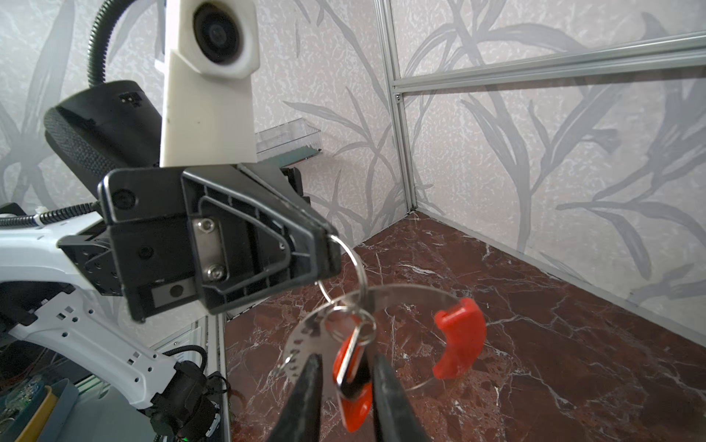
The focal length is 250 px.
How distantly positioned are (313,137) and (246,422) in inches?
22.71

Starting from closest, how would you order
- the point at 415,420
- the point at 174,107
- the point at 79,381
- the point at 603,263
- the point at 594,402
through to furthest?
the point at 415,420, the point at 174,107, the point at 594,402, the point at 603,263, the point at 79,381

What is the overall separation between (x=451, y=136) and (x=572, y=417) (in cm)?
57.4

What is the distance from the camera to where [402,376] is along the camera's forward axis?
1.499 ft

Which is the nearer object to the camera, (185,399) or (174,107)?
(174,107)

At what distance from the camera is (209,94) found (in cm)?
12.1

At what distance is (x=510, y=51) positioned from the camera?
470mm

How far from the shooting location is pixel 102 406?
58.4 centimetres

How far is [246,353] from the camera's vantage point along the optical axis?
0.599 metres

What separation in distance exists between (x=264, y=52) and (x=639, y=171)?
0.754m

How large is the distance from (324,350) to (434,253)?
0.639m

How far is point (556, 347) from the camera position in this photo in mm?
427

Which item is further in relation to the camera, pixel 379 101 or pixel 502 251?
pixel 379 101

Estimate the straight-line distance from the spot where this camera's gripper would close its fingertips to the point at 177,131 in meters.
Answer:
0.122

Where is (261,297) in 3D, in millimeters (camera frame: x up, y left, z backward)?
(-29, 34, -102)

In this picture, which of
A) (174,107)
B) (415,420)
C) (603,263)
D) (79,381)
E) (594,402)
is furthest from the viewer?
(79,381)

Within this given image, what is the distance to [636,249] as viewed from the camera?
43.2cm

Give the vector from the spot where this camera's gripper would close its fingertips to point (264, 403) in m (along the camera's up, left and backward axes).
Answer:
(-0.281, 0.155, -0.394)

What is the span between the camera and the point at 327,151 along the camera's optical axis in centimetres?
75.2

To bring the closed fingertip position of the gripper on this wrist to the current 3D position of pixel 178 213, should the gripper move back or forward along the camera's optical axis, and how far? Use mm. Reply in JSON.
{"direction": "forward", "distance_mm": 22}

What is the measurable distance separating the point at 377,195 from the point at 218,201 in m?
0.807

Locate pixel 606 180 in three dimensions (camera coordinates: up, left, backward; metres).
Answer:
(0.069, -0.456, -0.431)

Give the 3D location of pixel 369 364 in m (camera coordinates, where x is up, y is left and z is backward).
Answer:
(-0.048, -0.009, -0.091)

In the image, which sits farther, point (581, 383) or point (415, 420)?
point (581, 383)

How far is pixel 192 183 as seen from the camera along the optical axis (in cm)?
10.9

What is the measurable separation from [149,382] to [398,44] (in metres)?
0.883

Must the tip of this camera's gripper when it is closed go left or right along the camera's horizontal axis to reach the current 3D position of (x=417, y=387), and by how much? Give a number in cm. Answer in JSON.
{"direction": "right", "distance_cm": 13.1}
